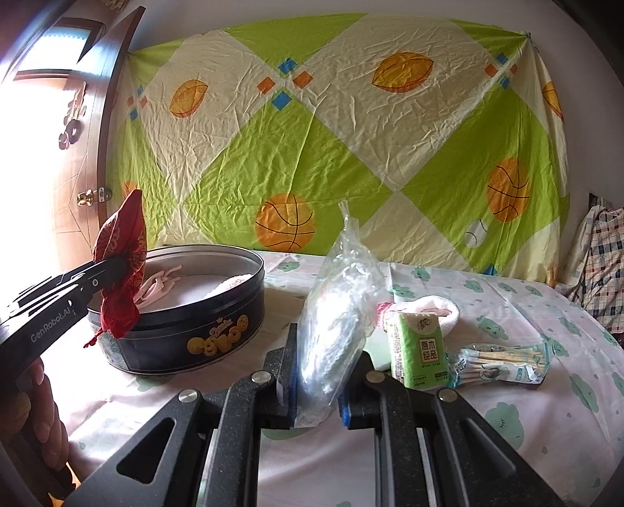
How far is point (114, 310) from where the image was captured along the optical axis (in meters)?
0.135

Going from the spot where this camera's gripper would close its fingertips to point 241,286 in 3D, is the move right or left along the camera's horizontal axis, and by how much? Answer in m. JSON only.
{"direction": "left", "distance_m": 0.075}

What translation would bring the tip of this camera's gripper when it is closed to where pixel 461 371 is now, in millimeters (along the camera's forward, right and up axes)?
(33, 124, -51)

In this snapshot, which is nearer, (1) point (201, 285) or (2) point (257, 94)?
(1) point (201, 285)

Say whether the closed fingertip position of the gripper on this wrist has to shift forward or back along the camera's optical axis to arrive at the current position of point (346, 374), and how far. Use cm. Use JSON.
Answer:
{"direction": "back", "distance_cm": 5.7}

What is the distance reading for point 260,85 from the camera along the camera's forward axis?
43.6cm

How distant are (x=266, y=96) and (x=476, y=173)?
1.680ft

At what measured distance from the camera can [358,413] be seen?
0.208ft

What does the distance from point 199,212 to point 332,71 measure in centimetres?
48.6

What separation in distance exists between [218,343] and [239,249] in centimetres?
19.7

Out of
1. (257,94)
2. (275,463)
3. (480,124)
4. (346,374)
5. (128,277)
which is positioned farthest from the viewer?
(257,94)

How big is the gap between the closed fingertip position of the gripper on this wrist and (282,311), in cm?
20.2

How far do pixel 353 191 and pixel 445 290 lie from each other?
27.7cm

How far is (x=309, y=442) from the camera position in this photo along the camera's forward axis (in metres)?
0.136

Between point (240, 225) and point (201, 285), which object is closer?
point (201, 285)

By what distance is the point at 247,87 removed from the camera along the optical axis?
17.38 inches

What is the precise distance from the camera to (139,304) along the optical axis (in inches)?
10.93

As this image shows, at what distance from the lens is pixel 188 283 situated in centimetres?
37.8

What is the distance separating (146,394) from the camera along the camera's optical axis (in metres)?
0.153

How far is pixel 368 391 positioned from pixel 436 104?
56.0 centimetres

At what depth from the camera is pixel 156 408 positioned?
14.1 centimetres

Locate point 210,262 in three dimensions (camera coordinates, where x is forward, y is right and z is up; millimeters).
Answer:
(407, -190, 11)

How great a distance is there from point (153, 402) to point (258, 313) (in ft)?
0.532

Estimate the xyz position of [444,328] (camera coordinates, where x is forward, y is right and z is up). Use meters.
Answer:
(0.202, 0.125, -0.058)

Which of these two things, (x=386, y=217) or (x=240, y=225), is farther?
(x=240, y=225)

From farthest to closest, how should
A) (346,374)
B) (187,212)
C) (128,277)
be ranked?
(187,212)
(128,277)
(346,374)

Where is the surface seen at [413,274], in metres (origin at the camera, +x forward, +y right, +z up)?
(0.476, 0.209, -0.013)
